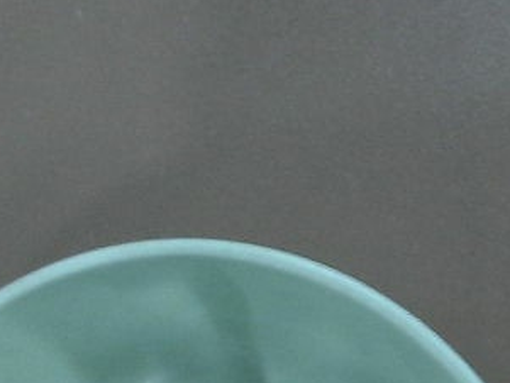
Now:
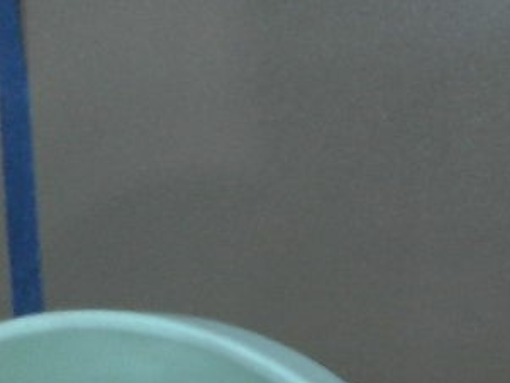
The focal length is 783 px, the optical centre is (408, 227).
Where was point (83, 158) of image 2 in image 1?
[26, 225]
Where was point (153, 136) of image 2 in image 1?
[103, 202]
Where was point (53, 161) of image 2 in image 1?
out of view
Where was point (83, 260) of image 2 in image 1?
hidden
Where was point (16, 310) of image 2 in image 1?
out of view
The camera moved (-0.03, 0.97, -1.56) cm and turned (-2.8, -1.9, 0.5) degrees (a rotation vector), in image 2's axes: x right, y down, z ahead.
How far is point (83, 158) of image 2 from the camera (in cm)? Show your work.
In image 1: (26, 225)
Lens distortion: small
With the camera's turn undone = (26, 225) rotated by (2.8, 1.9, -0.5) degrees = (57, 190)
Disparity in y = 190 - 158 = 32 px
Pixels from centre = 190 - 227 = -37 px
Depth = (focal length · move down - pixels from centre · move ahead) / disparity = (783 · 0.97 - (-37) · (-1.56)) / 32 = (759.51 - 57.72) / 32 = 701.79 / 32 = 21.9 cm
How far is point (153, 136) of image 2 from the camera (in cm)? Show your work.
In image 1: (103, 202)
Lens distortion: small
With the camera's turn undone = (103, 202) rotated by (2.8, 1.9, -0.5) degrees = (131, 167)
Disparity in y = 167 - 136 = 31 px
Pixels from centre = 167 - 227 = -60 px
Depth = (focal length · move down - pixels from centre · move ahead) / disparity = (783 · 0.97 - (-60) · (-1.56)) / 31 = (759.51 - 93.6) / 31 = 665.91 / 31 = 21.5 cm
